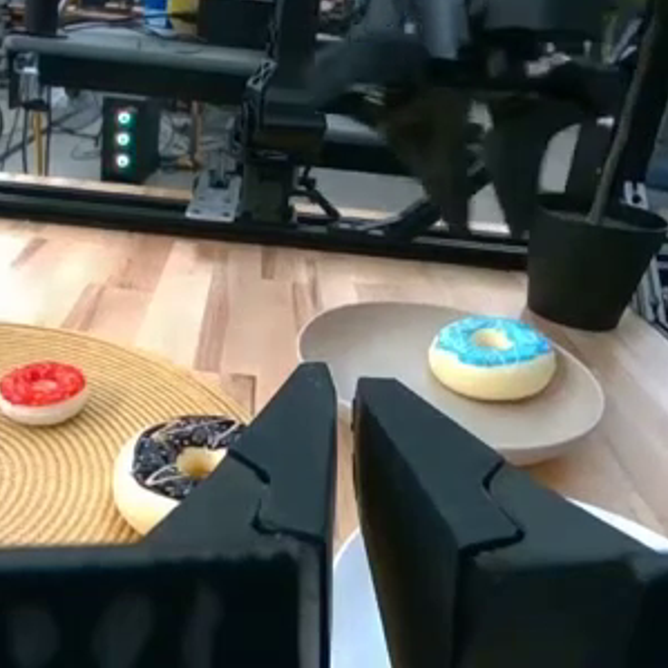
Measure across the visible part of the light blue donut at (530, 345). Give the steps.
Physical size ≈ 7.7 cm
Opposite edges: (436, 342), (548, 342)
Apparent size = 548 − 436 = 112 px
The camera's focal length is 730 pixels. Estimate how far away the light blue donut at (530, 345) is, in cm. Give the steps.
Distance = focal length × physical size / apparent size = 730 × 7.7 / 112 = 50.2 cm
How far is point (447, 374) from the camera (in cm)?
49.7
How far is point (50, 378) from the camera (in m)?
0.45
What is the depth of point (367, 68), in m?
0.37
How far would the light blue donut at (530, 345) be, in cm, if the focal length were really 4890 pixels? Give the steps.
Distance = focal length × physical size / apparent size = 4890 × 7.7 / 112 = 336.2 cm
